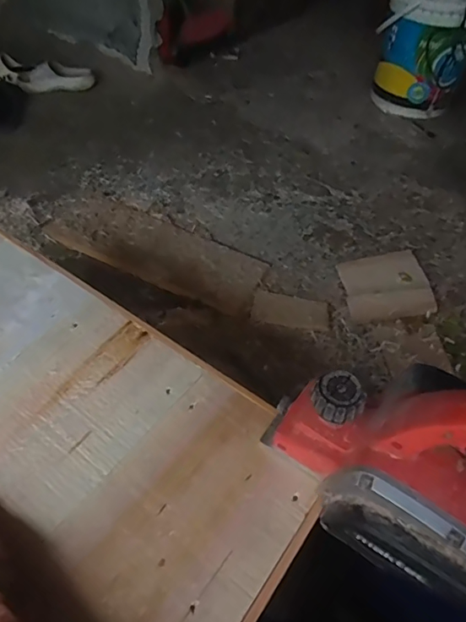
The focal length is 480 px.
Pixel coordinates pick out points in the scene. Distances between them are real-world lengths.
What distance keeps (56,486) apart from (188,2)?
1776 mm

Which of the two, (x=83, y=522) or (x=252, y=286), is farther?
(x=252, y=286)

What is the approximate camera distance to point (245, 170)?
1.301m

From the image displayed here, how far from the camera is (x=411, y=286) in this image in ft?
3.356

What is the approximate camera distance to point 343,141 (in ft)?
4.683

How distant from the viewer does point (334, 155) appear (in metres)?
1.370

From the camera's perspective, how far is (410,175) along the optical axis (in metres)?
1.311

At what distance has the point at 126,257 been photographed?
1.041m

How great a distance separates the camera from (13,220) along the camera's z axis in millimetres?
1140

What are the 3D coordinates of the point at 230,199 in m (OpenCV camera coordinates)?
(-0.008, -0.286, 1.222)

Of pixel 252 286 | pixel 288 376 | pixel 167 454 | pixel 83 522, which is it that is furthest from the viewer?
pixel 252 286

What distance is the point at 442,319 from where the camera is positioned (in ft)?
3.283

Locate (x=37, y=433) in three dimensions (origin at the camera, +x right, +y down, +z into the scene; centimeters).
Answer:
(-17.8, 11.2, 43.5)

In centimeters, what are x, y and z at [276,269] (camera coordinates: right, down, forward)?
(9.8, -9.4, 107.7)

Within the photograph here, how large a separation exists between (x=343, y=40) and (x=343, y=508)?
189.0cm

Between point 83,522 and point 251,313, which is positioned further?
point 251,313

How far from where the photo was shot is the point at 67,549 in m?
0.370

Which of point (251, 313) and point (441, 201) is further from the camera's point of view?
point (441, 201)

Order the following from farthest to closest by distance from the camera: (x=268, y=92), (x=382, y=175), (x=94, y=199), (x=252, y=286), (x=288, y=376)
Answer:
(x=268, y=92) → (x=382, y=175) → (x=94, y=199) → (x=252, y=286) → (x=288, y=376)

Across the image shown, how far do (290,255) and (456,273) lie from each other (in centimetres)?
38.2

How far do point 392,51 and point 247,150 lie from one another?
0.524m

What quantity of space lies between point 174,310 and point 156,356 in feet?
1.580

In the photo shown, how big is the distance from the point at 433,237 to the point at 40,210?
959mm
